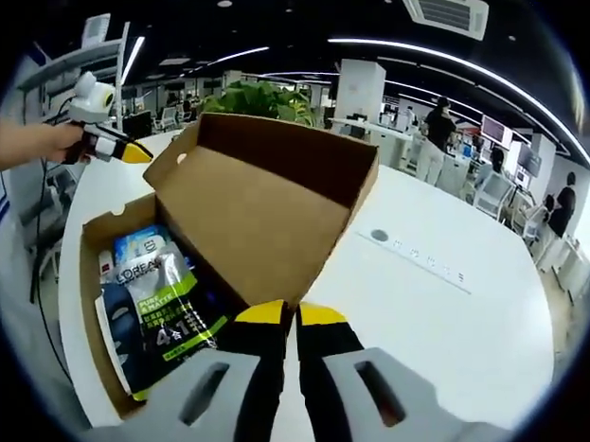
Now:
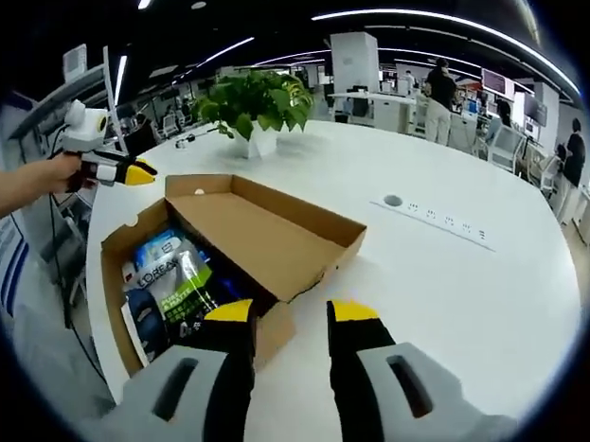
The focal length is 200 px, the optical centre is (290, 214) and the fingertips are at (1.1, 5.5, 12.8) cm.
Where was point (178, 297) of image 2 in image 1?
[158, 301]
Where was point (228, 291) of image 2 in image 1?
[212, 306]
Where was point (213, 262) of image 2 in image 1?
[198, 271]
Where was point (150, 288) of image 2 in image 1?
[128, 285]
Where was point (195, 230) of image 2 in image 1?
[184, 234]
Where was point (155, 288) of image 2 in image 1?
[134, 287]
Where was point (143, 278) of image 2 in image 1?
[122, 274]
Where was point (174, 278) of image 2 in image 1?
[156, 280]
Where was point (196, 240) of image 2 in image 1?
[182, 244]
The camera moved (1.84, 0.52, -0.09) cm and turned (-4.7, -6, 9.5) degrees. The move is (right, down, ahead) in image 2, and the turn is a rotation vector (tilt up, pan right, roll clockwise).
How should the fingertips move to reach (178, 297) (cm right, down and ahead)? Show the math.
Same point in image 1: (158, 301)
Lens distortion: too large to triangulate
Depth by eye ≈ 17.1 cm
Right of the camera ≈ -11.6 cm
Down from the camera ≈ 8.6 cm
From the fingertips = (right, down, depth) - fingertips = (-11.6, 8.6, 17.1) - (1.1, 5.5, 12.8) = (-12.7, 3.1, 4.3) cm
If I closed now, would that point be between the fingertips? no
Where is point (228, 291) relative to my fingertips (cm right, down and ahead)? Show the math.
Same point in image 1: (212, 306)
Lens distortion: too large to triangulate
Depth by eye ≈ 17.6 cm
Right of the camera ≈ -6.0 cm
Down from the camera ≈ 7.5 cm
From the fingertips = (right, down, depth) - fingertips = (-6.0, 7.5, 17.6) - (1.1, 5.5, 12.8) = (-7.1, 2.0, 4.8) cm
If I closed now, would that point be between the fingertips? no
